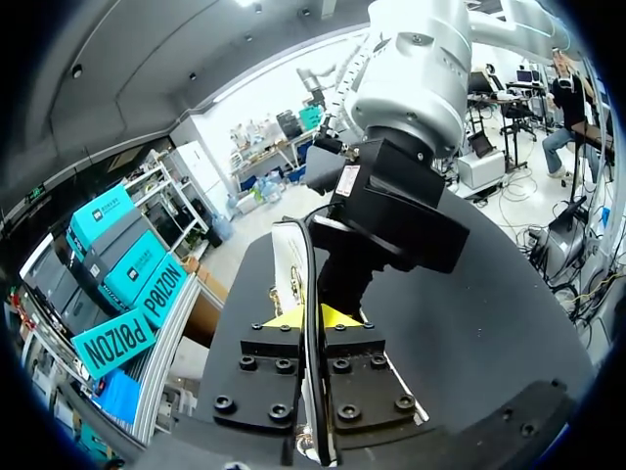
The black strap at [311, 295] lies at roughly 4.0 inches from the camera.
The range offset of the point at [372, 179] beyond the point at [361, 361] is 1.9 inches.
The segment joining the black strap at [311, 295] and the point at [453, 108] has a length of 6.3 inches.
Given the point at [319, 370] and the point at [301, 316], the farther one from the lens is the point at [301, 316].
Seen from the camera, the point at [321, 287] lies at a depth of 6.9 inches.
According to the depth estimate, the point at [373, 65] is 4.7 inches from the camera.
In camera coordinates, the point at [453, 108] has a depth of 4.1 inches.
